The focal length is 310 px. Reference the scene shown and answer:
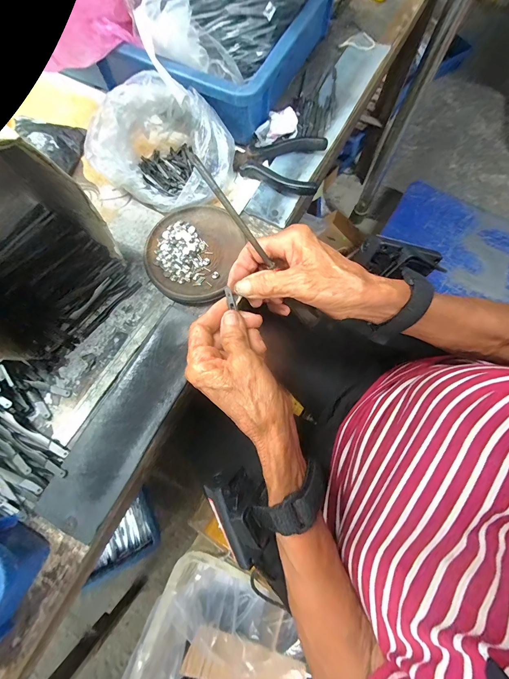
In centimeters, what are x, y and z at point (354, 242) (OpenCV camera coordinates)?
(34.9, -33.9, 106.8)

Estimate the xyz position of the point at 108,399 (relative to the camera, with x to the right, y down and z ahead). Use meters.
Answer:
(-0.136, 0.056, 0.285)

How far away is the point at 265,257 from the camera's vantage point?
0.244m

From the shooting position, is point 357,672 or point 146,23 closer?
point 357,672

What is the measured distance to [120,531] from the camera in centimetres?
76.5

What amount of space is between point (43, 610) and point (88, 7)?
1.851 feet

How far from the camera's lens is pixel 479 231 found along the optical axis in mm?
959

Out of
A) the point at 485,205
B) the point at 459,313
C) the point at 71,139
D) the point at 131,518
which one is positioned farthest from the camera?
the point at 485,205

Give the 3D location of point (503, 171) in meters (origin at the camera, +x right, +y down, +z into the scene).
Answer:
(0.948, -0.636, 1.160)

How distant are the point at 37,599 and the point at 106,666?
29.96 inches

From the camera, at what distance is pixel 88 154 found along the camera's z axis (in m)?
0.321

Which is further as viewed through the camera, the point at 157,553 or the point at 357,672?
the point at 157,553

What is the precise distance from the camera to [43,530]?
0.871ft

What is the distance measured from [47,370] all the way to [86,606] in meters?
0.742

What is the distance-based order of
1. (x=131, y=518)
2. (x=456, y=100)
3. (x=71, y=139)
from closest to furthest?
(x=71, y=139)
(x=131, y=518)
(x=456, y=100)

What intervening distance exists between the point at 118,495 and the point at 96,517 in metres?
0.022

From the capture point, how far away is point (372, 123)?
0.947m

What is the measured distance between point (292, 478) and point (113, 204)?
0.357 metres

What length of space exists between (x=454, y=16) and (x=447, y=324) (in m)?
0.609

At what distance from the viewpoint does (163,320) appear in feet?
1.012

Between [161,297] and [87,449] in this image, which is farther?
[161,297]

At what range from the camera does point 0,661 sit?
23.6 cm

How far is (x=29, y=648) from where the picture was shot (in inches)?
9.50
